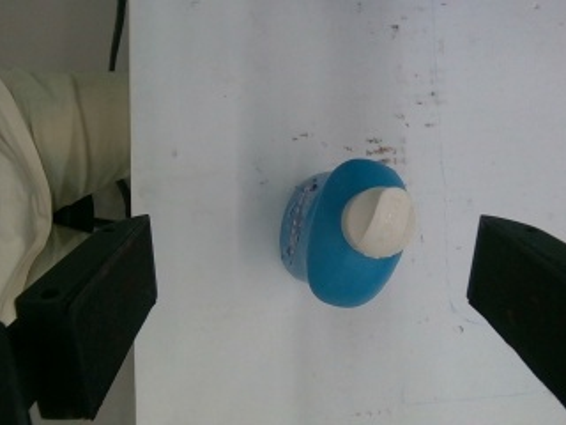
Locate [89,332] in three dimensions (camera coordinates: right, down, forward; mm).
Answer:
(-34, 21, 67)

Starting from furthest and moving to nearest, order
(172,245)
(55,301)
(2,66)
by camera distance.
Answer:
(2,66) → (172,245) → (55,301)

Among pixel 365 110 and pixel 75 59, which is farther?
pixel 75 59

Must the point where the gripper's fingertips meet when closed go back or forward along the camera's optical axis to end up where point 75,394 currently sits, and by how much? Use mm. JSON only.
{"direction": "back", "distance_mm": 46}

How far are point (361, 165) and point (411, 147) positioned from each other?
193mm

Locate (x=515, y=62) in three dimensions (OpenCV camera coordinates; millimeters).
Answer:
(238, -153, 396)

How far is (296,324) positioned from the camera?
361mm

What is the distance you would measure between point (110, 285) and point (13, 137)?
0.456 meters

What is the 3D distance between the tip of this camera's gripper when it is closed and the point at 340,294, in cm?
11.0

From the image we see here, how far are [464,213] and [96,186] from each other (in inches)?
17.93

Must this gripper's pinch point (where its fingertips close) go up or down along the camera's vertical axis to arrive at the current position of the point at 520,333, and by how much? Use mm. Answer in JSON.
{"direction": "down", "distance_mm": 18}

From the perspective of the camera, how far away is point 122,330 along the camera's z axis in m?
0.080

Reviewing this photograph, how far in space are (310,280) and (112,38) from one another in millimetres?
1036

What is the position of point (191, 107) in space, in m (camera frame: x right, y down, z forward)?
(-0.085, -0.098, 0.356)

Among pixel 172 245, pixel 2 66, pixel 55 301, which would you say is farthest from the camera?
pixel 2 66

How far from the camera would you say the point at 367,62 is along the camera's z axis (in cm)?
37.7

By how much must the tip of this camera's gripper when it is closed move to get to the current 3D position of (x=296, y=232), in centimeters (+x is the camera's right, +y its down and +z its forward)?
(0.3, 0.9, 17.4)

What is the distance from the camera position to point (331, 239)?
19.9 cm

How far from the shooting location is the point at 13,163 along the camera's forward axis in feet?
1.368

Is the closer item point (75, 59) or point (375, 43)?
point (375, 43)

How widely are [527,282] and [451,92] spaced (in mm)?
359

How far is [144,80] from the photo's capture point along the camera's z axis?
35.2cm

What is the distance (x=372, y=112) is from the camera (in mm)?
376

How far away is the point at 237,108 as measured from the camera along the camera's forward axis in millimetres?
361

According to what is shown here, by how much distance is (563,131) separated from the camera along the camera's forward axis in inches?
15.73

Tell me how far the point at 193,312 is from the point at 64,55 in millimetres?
956
